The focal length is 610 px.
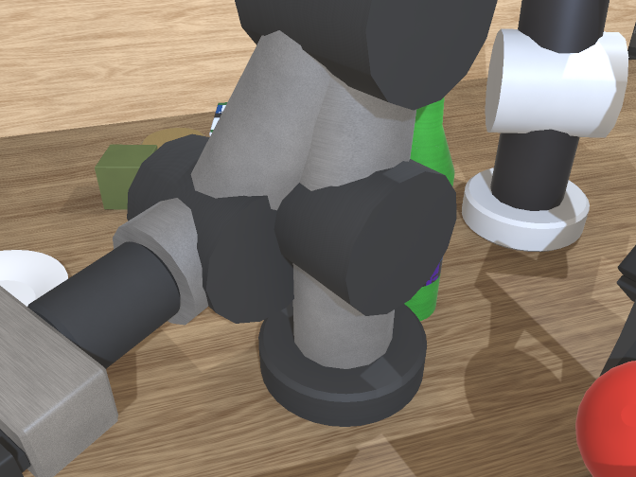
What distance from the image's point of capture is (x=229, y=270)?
39.3 centimetres

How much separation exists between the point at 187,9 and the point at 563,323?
0.720 metres

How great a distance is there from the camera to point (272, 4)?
0.329 metres

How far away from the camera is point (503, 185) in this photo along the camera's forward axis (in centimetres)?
63.6

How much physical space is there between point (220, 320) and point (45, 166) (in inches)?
15.59

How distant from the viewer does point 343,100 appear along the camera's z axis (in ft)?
1.115

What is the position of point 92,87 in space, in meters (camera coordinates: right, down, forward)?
(-0.358, -0.239, 0.968)

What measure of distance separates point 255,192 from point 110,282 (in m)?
0.102

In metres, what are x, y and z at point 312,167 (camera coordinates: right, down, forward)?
(-0.003, -0.042, 0.370)

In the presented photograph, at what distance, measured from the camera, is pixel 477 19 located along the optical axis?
33.5 cm

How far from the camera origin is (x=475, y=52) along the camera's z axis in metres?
0.347

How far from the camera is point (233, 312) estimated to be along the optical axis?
413mm

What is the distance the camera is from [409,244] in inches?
15.36

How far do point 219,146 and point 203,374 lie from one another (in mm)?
205

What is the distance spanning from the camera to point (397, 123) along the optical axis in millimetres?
355

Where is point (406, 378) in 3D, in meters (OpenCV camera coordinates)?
(0.065, 0.102, 0.450)
